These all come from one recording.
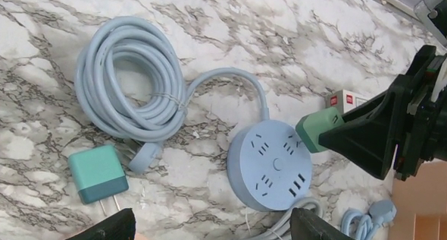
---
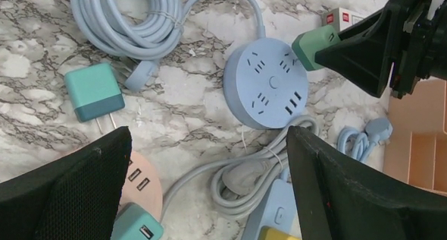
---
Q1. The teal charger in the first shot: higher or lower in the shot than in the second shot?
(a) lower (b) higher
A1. (a) lower

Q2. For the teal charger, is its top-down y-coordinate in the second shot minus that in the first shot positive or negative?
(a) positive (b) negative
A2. (b) negative

